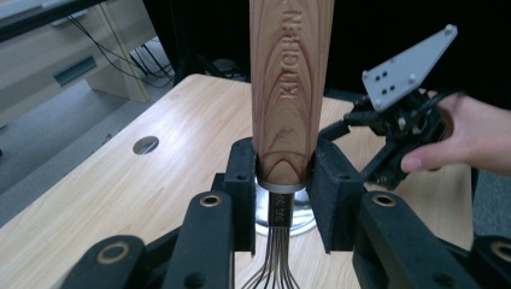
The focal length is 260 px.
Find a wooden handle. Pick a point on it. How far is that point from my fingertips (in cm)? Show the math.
Where the fingertips would meet: pixel (279, 159), depth ≈ 11.2 cm
Wooden handle: pixel (289, 22), depth ≈ 7.3 cm
Forward = object depth - fingertip depth = 7.3 - 11.2 = -3.9 cm
Right of the fingertips ≈ -0.1 cm
Down from the fingertips ≈ -4.1 cm
Straight-line distance = √(forward² + right² + down²) = √((-3.9)² + (-0.1)² + (-4.1)²) = 5.7 cm
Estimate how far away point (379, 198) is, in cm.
7.2
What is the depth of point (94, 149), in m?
1.39
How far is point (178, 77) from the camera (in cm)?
140.8
